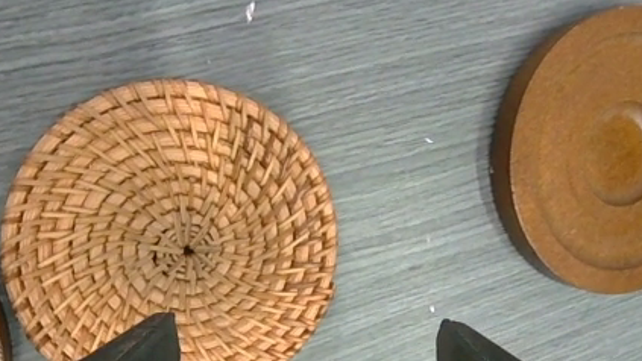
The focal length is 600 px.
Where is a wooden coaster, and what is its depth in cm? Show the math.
Location: (615, 144)
Edges: (614, 9), (614, 291)
Span in the image = 291 - 9 = 282 px
Actual span ≈ 10.6 cm
Depth = focal length · actual span / span in the image = 600 · 10.6 / 282 = 22.6 cm
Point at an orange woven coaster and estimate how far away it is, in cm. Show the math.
Location: (170, 196)
Edges: (13, 186), (333, 288)
Span in the image = √((333 - 13)² + (288 - 186)²) = 336 px
Actual span ≈ 10.5 cm
Depth = focal length · actual span / span in the image = 600 · 10.5 / 336 = 18.8 cm
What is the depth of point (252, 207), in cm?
19.5
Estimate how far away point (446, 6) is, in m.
0.21
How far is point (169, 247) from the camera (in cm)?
19.0
